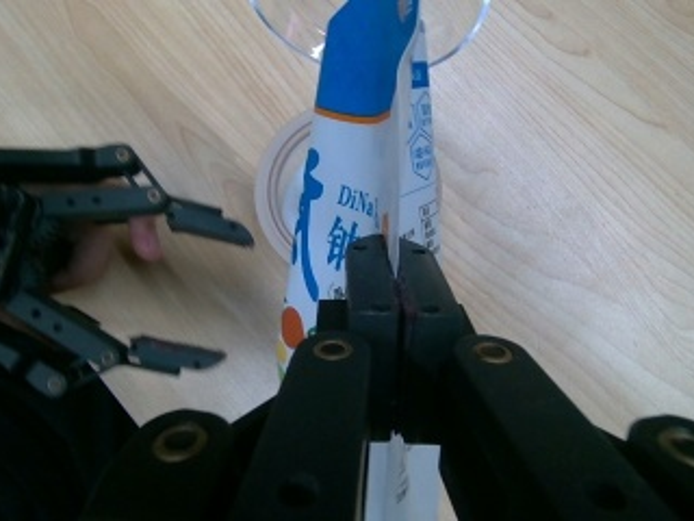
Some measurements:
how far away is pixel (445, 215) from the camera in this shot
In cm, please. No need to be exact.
Maybe 29 cm.
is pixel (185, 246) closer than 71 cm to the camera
yes
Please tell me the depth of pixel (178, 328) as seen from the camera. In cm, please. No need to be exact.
29 cm or so.
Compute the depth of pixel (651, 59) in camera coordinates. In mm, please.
About 291 mm from the camera.
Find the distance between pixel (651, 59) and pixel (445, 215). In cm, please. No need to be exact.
Just about 16 cm.
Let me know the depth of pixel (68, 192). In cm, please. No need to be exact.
About 20 cm from the camera.
